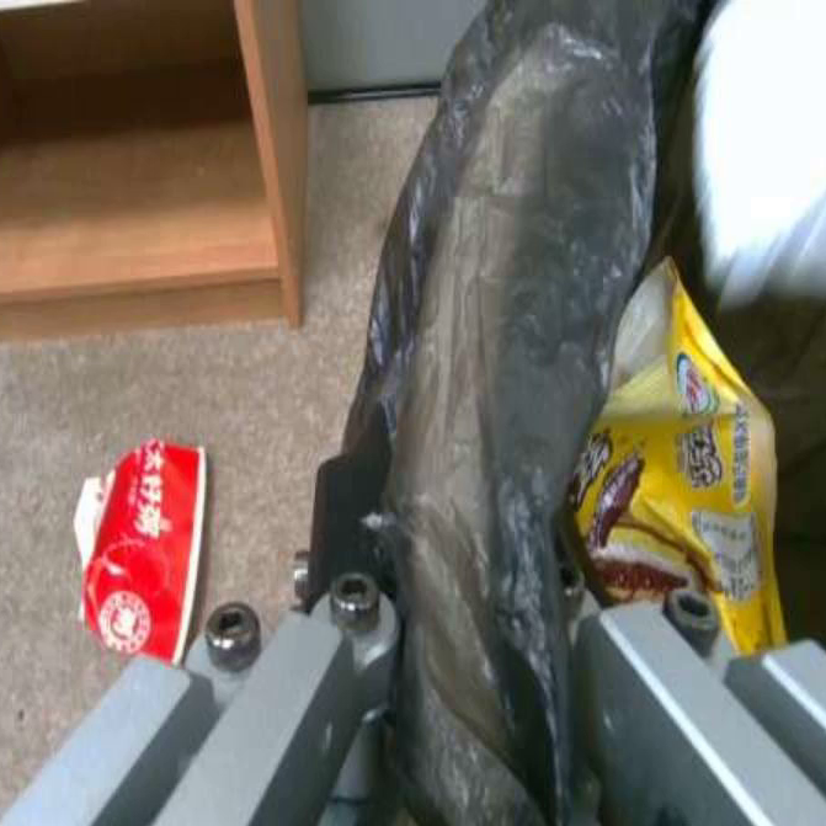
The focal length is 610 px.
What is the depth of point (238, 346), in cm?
67.4
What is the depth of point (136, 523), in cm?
53.1
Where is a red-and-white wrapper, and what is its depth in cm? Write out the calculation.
Location: (142, 512)
Opposite edges: (78, 540), (198, 555)
Span in the image = √((198 − 78)² + (555 − 540)²) = 121 px
Physical span ≈ 9.9 cm
Depth = focal length × physical span / span in the image = 610 × 9.9 / 121 = 49.9 cm
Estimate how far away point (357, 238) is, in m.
0.73
